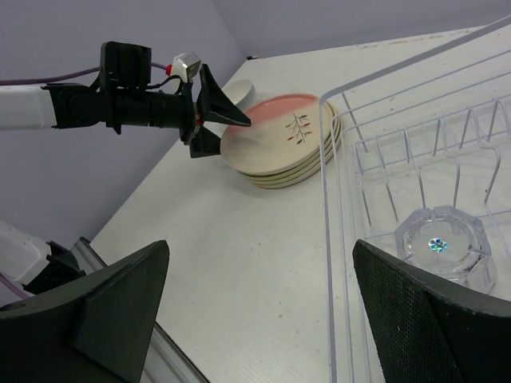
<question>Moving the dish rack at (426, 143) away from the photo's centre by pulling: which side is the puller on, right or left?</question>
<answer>right</answer>
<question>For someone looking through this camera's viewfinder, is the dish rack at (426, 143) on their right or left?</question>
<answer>right</answer>
